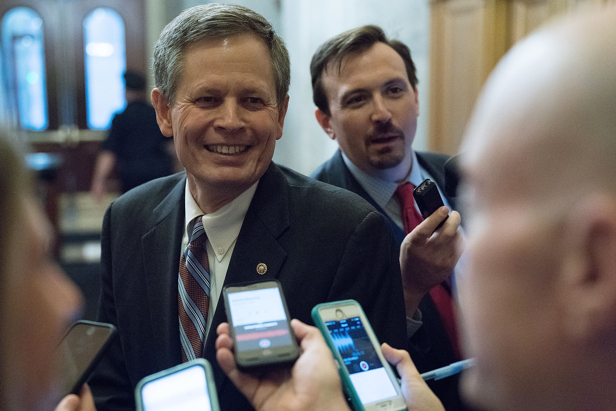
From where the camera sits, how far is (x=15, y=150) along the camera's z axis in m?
0.56

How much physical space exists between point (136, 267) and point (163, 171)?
12.3 ft

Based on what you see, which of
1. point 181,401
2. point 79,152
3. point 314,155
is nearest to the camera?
point 181,401

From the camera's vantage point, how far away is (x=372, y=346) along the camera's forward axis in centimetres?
115

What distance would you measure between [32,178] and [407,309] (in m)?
1.36

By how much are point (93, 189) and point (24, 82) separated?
91.7 inches

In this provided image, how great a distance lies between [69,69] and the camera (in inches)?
333

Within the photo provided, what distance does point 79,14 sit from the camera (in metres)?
8.44

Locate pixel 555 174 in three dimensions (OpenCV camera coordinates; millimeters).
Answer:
(230, -28, 536)

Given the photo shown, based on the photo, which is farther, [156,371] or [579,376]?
[156,371]

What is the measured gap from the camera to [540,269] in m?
0.55

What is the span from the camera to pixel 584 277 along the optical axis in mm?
521

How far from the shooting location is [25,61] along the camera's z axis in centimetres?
842

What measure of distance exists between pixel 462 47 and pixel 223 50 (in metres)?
3.47

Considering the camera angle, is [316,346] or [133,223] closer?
[316,346]

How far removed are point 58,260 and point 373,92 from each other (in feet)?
17.7

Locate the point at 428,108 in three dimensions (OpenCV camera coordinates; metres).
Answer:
(1.03, -0.83, 4.92)

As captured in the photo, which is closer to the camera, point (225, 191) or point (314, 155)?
point (225, 191)

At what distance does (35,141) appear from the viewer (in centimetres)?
832

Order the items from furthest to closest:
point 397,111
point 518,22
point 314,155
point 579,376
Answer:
point 314,155 > point 518,22 > point 397,111 > point 579,376

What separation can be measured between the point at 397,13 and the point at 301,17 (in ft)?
2.80

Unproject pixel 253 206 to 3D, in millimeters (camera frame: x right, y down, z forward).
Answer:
(-147, 1, 1561)

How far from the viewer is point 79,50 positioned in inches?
333
